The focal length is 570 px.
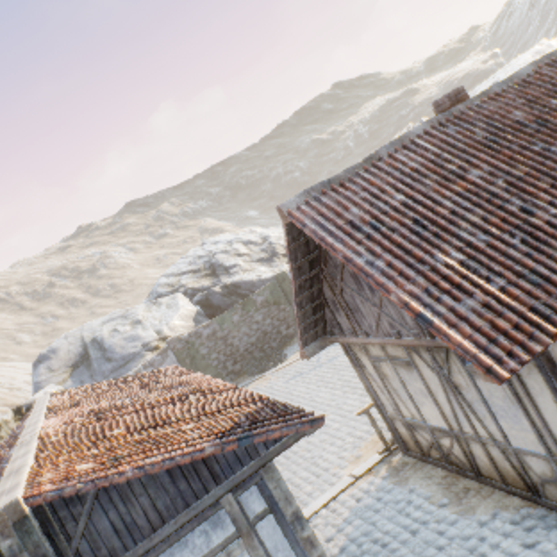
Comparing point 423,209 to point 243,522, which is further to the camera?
point 423,209

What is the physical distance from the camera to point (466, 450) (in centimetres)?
1072

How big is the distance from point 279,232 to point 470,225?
114ft

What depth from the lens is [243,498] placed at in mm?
8231

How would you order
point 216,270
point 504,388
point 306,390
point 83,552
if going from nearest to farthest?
point 83,552, point 504,388, point 306,390, point 216,270

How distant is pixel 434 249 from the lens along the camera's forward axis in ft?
28.3

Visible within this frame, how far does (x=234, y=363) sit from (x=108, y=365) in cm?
628

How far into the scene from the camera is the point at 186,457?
25.7 ft

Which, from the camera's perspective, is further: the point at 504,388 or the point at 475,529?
the point at 475,529

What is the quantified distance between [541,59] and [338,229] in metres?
6.29

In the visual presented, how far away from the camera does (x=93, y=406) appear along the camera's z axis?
45.0ft

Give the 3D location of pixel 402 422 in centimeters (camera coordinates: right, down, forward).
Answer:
(249, 289, 1234)

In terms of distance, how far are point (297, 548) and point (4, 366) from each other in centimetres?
5846

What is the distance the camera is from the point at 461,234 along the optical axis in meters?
8.68

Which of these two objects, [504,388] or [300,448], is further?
[300,448]

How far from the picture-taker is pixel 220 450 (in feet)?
26.4

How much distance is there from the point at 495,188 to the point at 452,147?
1.25 meters

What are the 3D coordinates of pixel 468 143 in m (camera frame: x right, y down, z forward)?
(3.28, -2.41, 10.15)

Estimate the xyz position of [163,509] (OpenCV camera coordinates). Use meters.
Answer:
(-1.57, 3.03, 7.78)

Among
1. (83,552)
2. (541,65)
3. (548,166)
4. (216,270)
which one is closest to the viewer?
(83,552)

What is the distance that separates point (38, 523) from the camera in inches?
284

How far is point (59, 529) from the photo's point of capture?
7308mm

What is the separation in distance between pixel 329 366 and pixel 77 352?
15.6 meters
